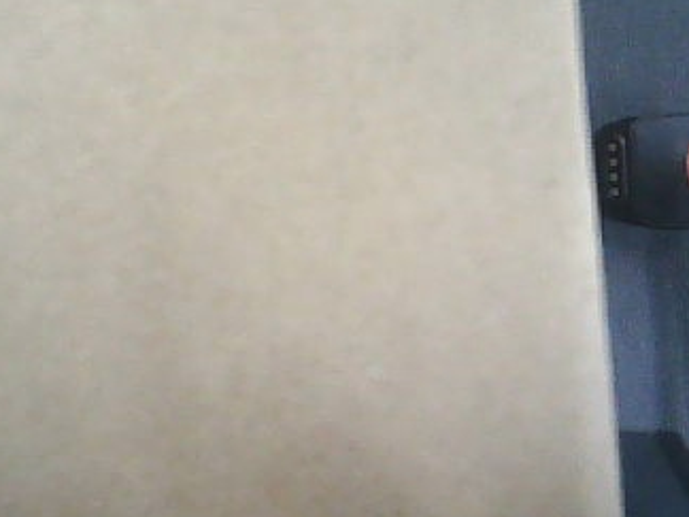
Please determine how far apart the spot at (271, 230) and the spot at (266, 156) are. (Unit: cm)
0.5 centimetres.

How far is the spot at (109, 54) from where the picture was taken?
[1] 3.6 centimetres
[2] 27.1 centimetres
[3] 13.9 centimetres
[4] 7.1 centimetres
[4] 7.1 centimetres

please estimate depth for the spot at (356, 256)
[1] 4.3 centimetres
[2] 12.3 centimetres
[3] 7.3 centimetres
[3] 7.3 centimetres

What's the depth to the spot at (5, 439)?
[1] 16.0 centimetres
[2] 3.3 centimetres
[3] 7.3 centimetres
[3] 7.3 centimetres

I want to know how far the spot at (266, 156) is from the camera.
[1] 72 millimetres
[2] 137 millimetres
[1] 72 millimetres

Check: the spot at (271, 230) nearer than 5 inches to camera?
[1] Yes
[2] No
[1] Yes

